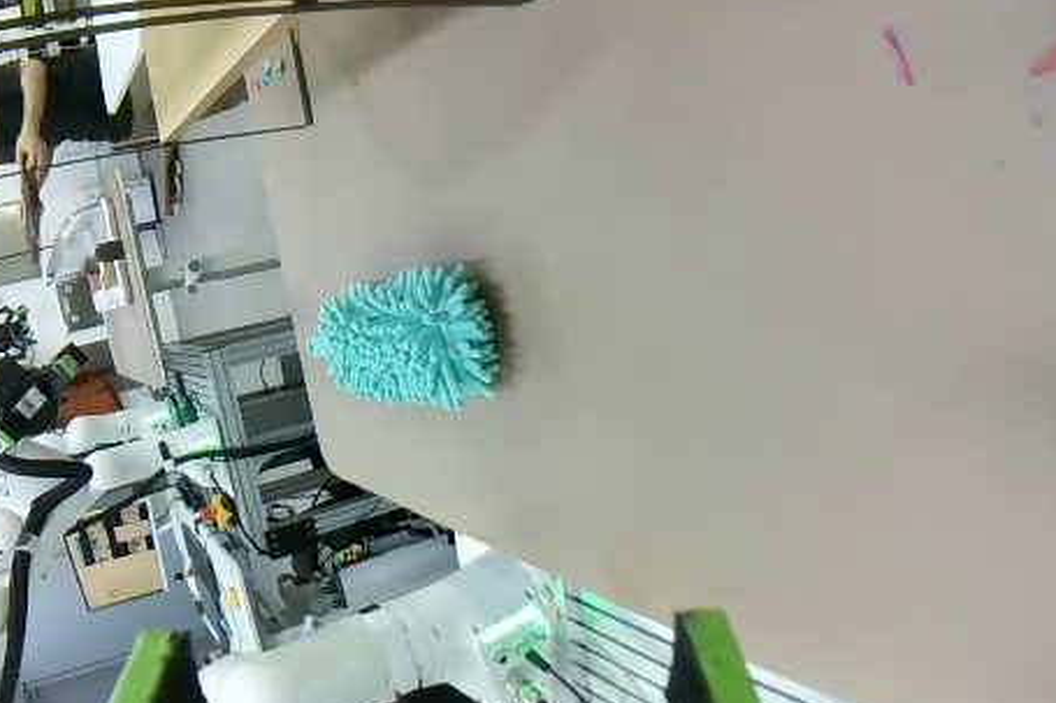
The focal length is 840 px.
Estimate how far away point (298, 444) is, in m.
2.397
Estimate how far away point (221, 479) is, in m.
2.341
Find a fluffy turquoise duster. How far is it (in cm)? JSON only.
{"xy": [407, 337], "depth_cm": 66.7}
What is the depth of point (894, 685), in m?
0.362
